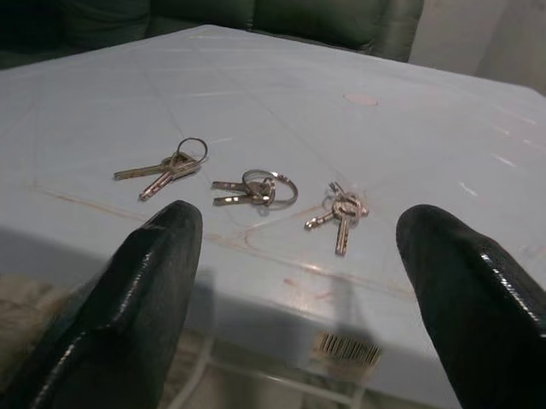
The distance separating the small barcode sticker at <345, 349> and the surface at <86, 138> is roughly 10 inches.
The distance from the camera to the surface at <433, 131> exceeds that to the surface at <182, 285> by 13 inches.
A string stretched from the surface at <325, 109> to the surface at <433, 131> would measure 5 inches.
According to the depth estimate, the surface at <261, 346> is 7 inches from the camera.
